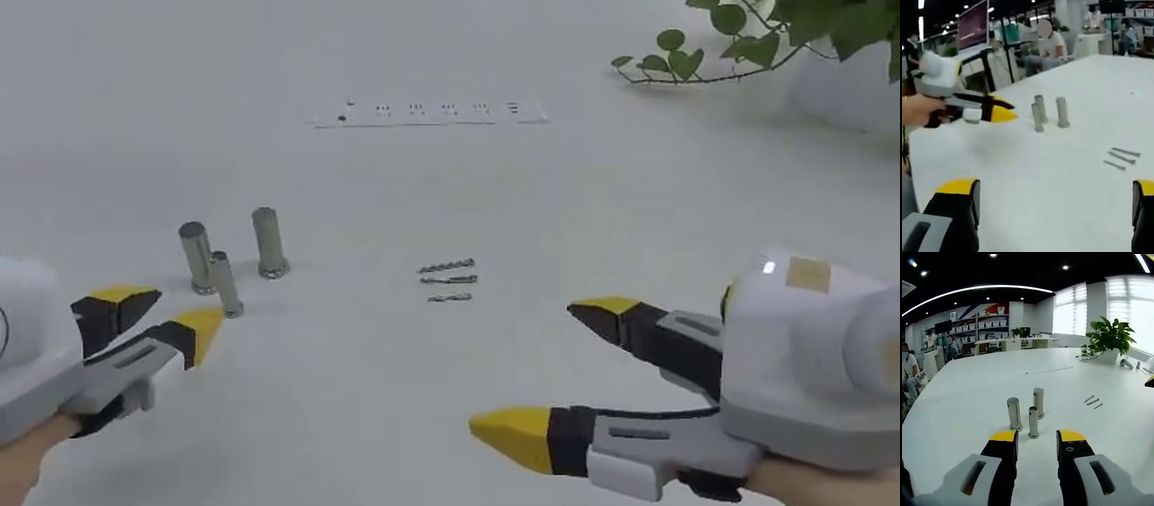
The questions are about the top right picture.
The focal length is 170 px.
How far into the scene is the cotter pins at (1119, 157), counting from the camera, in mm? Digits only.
250

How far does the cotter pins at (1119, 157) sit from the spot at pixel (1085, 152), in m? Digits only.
0.060

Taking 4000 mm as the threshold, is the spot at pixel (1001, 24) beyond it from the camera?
No.

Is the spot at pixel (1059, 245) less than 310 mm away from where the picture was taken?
Yes.

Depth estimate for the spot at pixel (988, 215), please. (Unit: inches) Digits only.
8.3

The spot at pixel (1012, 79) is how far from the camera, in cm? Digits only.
215.0

